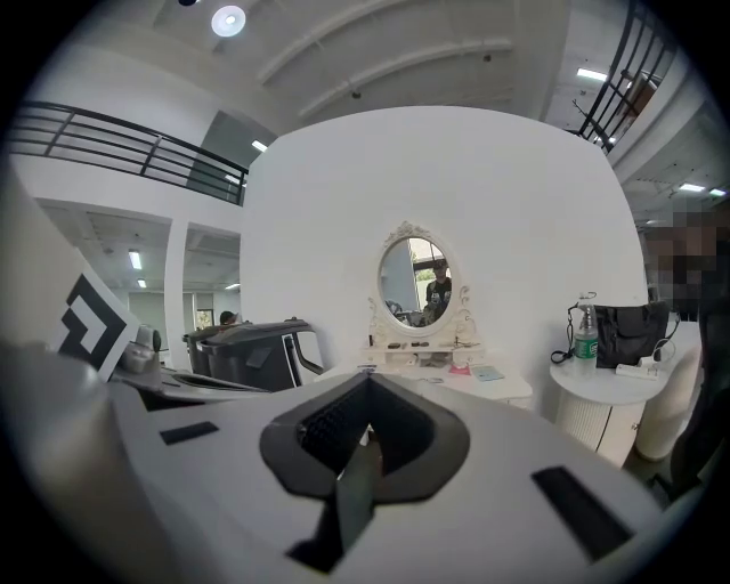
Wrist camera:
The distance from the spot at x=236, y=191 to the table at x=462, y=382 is 3.8 m.
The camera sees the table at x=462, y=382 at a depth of 0.6 m.
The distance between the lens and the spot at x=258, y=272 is 1.9 m.
